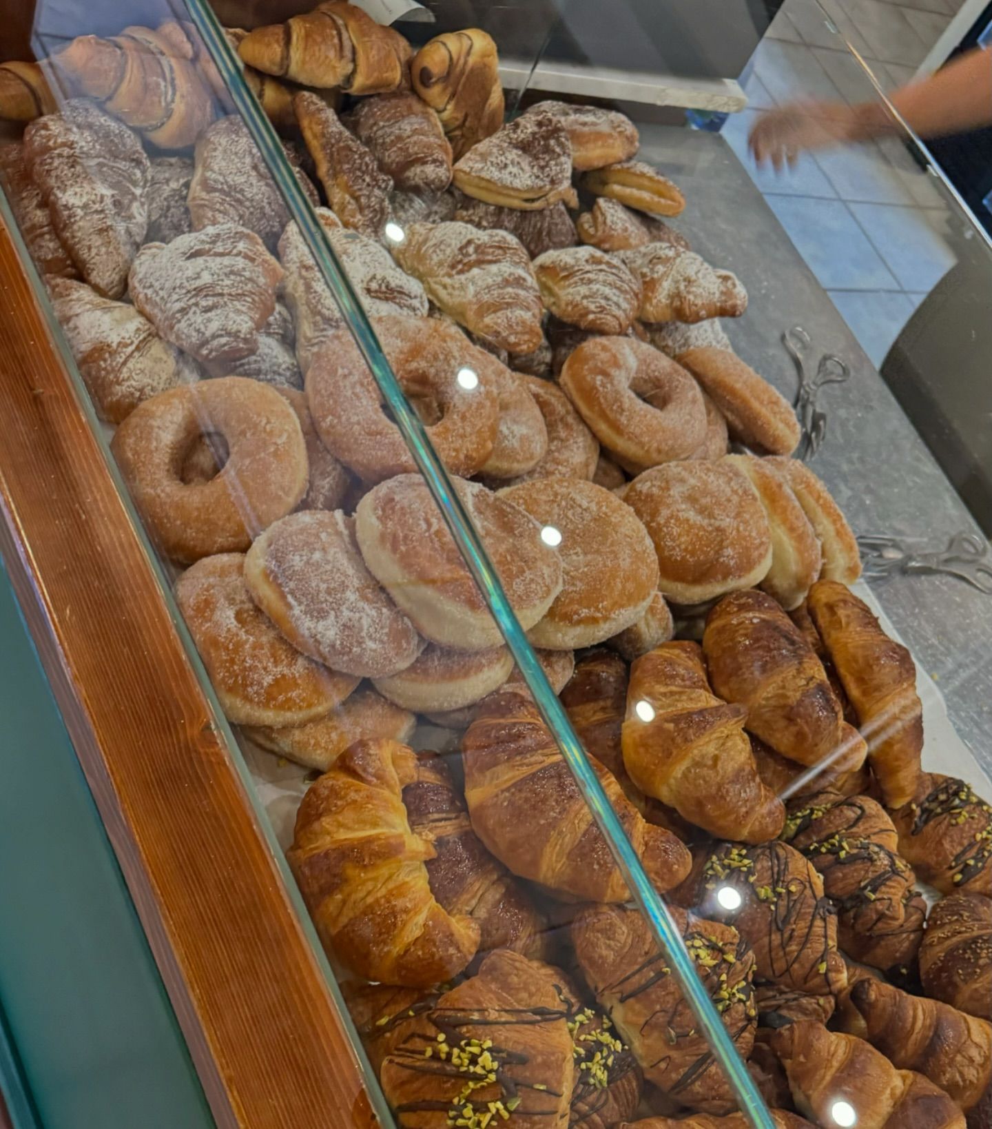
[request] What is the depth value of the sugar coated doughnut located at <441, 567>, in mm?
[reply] 784 millimeters
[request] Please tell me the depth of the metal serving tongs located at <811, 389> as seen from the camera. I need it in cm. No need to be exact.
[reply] 124 centimeters
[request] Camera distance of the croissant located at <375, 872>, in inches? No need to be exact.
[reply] 30 inches
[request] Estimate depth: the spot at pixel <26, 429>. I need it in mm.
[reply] 869 millimeters
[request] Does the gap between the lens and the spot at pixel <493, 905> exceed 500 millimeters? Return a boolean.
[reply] True
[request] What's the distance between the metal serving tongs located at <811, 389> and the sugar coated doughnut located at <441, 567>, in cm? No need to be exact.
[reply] 57 centimeters
